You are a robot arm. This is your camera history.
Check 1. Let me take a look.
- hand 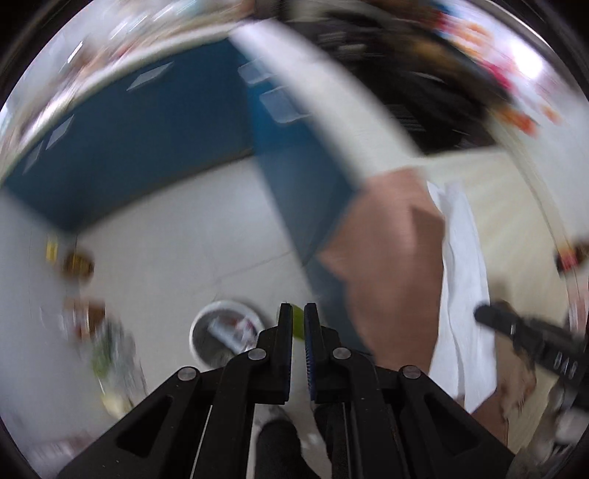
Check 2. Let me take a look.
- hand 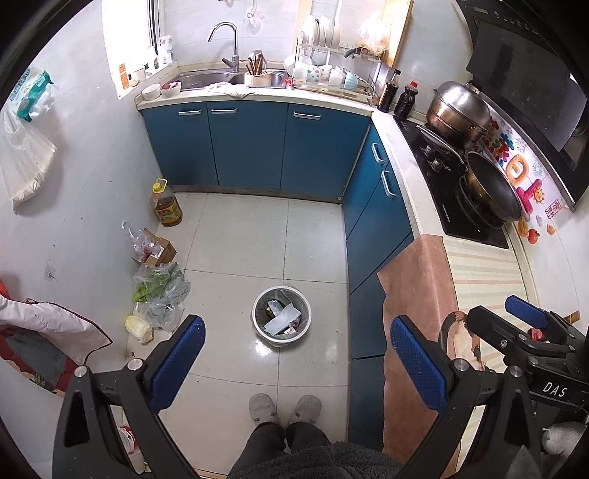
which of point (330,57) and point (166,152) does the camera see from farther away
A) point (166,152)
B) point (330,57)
A
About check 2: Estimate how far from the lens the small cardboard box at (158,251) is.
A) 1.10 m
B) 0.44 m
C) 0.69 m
A
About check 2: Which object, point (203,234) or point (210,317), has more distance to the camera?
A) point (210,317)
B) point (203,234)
B
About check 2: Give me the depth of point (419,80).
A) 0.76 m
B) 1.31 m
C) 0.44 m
A
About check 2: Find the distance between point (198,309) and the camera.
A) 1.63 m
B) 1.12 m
B
